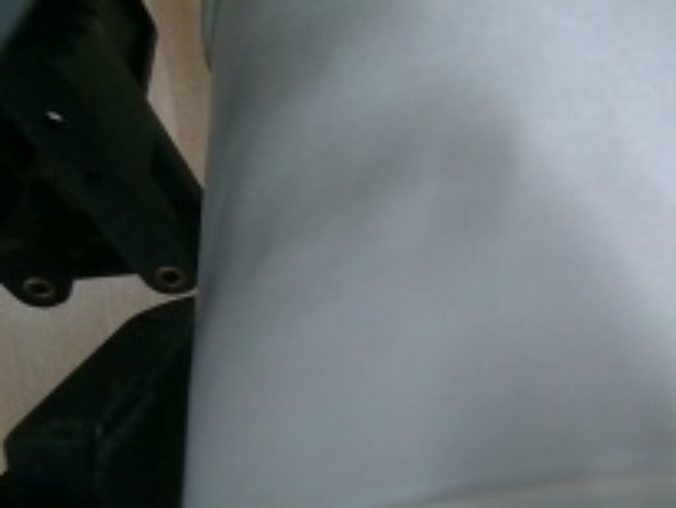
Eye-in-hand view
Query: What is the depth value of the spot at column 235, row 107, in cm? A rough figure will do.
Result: 8 centimetres.
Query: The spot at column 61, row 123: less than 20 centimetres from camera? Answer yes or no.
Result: Yes.
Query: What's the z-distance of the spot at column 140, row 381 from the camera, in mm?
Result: 72 millimetres.
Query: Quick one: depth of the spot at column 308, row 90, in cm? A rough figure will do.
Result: 7 centimetres.
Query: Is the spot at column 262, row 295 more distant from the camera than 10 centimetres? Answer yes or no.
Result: No.
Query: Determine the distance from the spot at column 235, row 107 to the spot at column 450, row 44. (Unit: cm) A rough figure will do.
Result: 3 centimetres.
